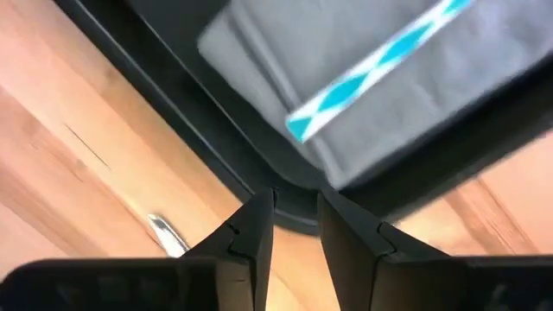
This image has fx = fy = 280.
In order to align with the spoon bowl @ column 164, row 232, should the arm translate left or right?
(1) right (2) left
2
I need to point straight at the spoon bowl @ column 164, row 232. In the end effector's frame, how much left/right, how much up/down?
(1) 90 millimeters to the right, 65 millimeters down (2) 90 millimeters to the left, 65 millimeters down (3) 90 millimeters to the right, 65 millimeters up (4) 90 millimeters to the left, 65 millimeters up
2
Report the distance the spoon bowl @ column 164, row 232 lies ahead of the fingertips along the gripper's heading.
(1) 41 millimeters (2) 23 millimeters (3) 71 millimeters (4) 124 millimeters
3
